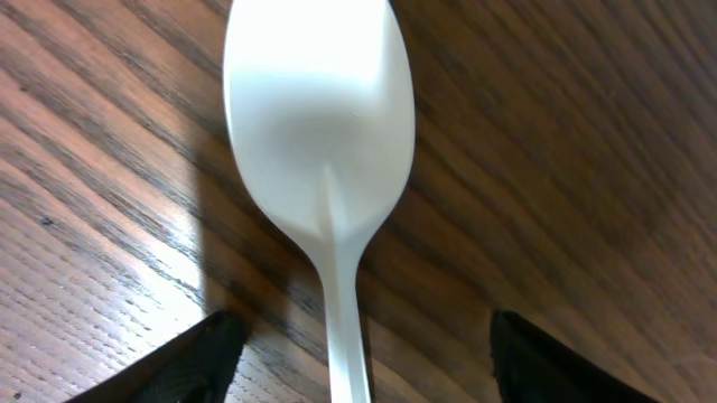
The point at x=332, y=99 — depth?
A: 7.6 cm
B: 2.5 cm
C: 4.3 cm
A
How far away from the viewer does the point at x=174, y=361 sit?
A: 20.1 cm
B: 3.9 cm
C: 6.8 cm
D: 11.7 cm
C
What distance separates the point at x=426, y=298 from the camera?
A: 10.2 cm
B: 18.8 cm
A
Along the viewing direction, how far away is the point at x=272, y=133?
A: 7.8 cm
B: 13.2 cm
A
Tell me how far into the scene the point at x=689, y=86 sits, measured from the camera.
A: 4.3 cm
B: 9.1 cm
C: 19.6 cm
B
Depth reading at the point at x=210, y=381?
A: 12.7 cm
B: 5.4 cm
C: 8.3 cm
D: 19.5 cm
C
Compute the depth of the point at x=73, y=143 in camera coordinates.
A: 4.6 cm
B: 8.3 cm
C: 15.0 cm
B
